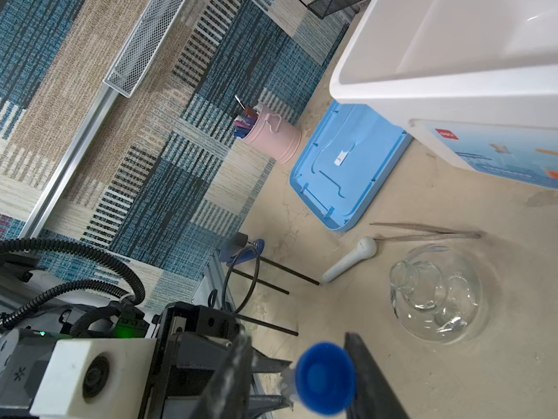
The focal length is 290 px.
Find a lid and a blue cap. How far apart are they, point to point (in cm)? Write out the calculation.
Lid: at (355, 148), depth ≈ 49.4 cm
Blue cap: at (326, 374), depth ≈ 7.8 cm
Difference across the image ≈ 14.1 cm
Depth difference = 49.4 - 7.8 = 41.6 cm
Distance = √(difference across the image² + depth difference²) = √(14.1² + 41.6²) = 43.9 cm
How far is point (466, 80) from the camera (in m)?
0.148
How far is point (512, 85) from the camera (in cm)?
12.7
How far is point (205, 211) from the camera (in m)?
0.794
